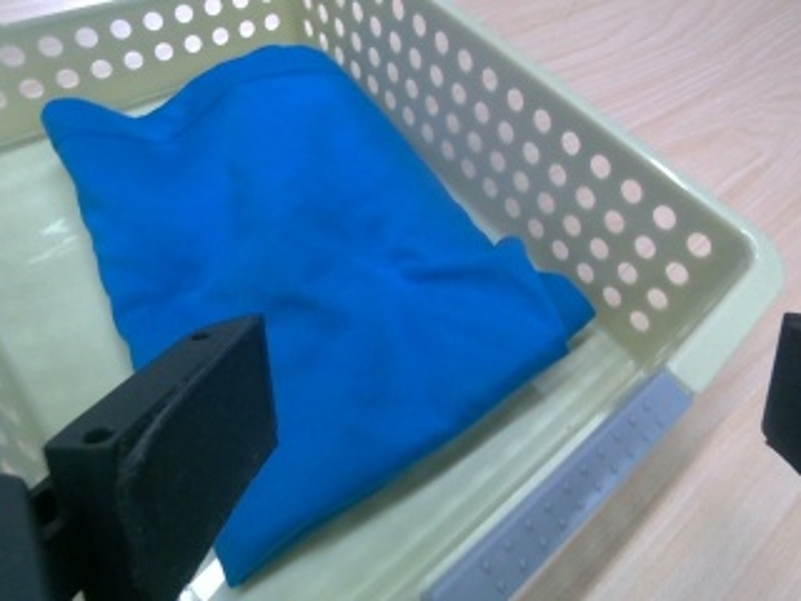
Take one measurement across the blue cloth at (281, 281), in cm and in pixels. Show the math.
Physical span ≈ 14.1 cm
Edges: (132, 348), (455, 205)
Span in pixels = √((455 - 132)² + (348 - 205)²) = 353 px
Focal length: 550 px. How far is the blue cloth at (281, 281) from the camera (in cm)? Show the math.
Distance = focal length × physical span / span in pixels = 550 × 14.1 / 353 = 22.0 cm
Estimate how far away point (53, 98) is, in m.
0.25
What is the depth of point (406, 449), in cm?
17.7
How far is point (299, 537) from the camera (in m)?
0.17
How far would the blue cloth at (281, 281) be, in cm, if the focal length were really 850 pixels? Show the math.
Distance = focal length × physical span / span in pixels = 850 × 14.1 / 353 = 34.0 cm
